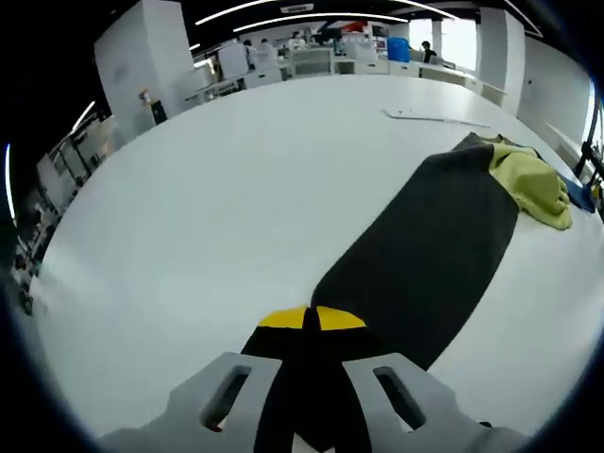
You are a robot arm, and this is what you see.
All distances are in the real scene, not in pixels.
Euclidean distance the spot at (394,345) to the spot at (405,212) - 110 millimetres.
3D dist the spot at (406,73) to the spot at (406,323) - 2533 millimetres.
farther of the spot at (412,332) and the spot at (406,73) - The spot at (406,73).
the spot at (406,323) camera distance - 104 millimetres.
